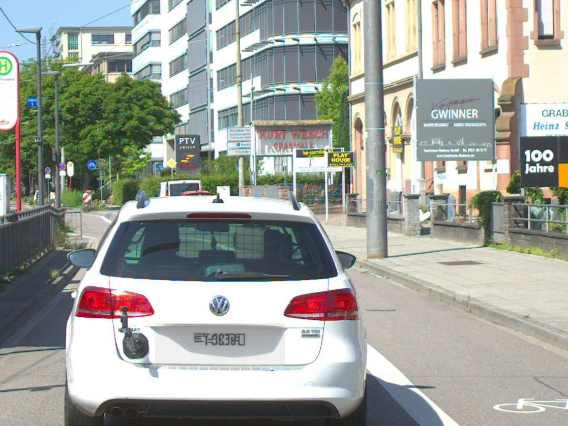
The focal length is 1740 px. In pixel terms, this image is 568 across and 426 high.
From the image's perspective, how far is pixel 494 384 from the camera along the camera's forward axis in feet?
44.7

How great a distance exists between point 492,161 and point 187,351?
143ft

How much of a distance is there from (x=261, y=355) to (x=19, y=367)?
5898 millimetres

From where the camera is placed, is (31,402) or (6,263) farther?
(6,263)

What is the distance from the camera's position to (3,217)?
21.8m

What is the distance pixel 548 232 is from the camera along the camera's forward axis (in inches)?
1250

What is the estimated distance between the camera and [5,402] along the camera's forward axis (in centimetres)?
1207

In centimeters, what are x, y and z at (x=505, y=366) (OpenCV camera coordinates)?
(189, 130, 1490)

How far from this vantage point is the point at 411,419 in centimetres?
1145

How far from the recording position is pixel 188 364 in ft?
29.2

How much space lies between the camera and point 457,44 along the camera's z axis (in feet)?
185

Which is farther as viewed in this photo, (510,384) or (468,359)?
(468,359)

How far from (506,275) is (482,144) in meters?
21.8

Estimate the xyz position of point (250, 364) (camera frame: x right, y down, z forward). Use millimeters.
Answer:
(-170, 768, 8922)

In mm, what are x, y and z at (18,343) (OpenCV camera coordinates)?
(-2552, 1247, 16699)

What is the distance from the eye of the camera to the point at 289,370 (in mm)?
8977

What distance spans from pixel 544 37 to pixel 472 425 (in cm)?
3699

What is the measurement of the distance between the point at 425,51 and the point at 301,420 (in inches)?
2076

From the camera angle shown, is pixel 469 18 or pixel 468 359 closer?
pixel 468 359

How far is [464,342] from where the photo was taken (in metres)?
17.0

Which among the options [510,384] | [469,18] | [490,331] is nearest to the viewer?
[510,384]

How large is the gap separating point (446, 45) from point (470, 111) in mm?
10134

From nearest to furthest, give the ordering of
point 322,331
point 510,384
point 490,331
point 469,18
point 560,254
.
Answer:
point 322,331, point 510,384, point 490,331, point 560,254, point 469,18
